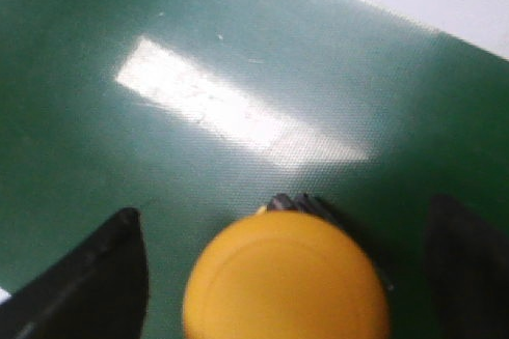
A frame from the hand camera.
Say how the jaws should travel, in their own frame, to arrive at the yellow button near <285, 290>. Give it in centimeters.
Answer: 0.1 cm to the left; 0.1 cm down; 1.4 cm back
